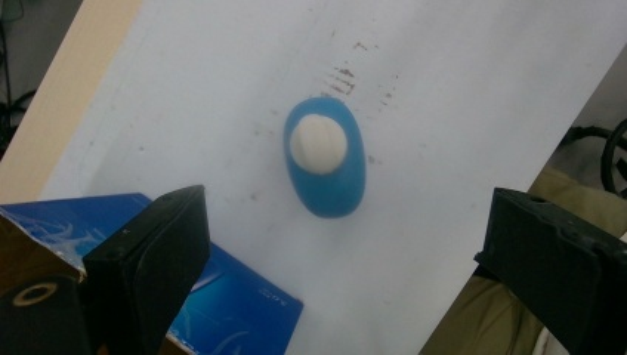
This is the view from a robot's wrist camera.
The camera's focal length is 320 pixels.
Relative to the camera, is the bottle at [326, 159] farther off than point [462, 39]? no
Who's farther from the camera here, point [255, 141] or point [555, 308]? point [255, 141]
Tell me if point [337, 135] is nearer to the camera than 0.1 meters. no
What is the distance between the camera and point [215, 61], in meters? 0.386 meters
i need the depth for point [65, 116]
Use meters. 0.418 meters
